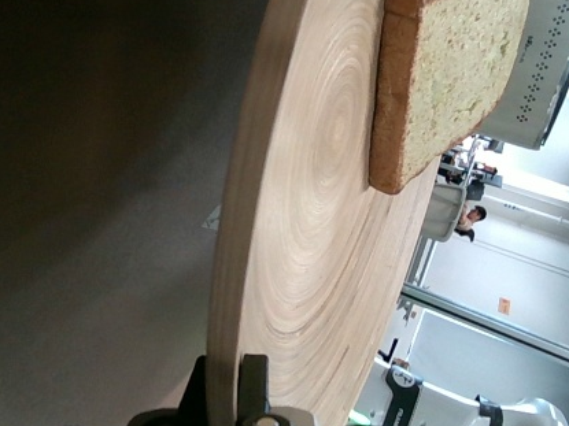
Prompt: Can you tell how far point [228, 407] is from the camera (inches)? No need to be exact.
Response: Around 5 inches

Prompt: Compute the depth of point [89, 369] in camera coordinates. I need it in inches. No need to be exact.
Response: Around 9 inches

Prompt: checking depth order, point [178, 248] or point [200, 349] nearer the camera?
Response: Point [178, 248]

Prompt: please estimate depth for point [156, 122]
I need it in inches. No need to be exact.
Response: Around 8 inches

